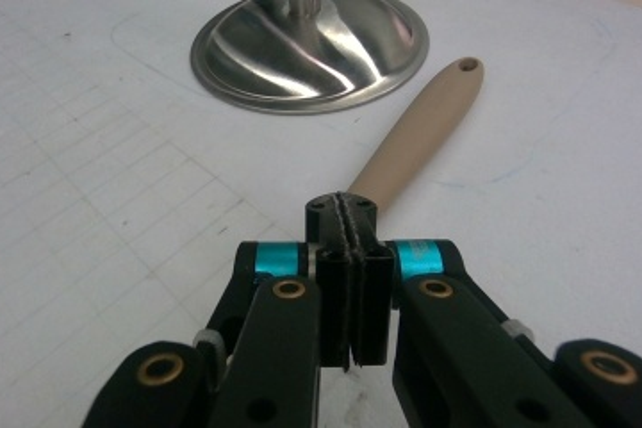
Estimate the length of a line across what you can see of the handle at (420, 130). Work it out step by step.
Real size ≈ 2.2 cm
Endpoints: (401, 116), (441, 146)
Apparent size = sqrt((441 - 401)^2 + (146 - 116)^2) = 50 px
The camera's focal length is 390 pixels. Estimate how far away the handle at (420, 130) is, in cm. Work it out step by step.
Depth = focal length * real size / apparent size = 390 * 2.2 / 50 = 17.2 cm
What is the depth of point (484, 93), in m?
0.20
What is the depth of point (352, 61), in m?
0.21
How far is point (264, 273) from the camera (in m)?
0.08
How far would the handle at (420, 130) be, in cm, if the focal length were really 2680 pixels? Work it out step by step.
Depth = focal length * real size / apparent size = 2680 * 2.2 / 50 = 117.9 cm
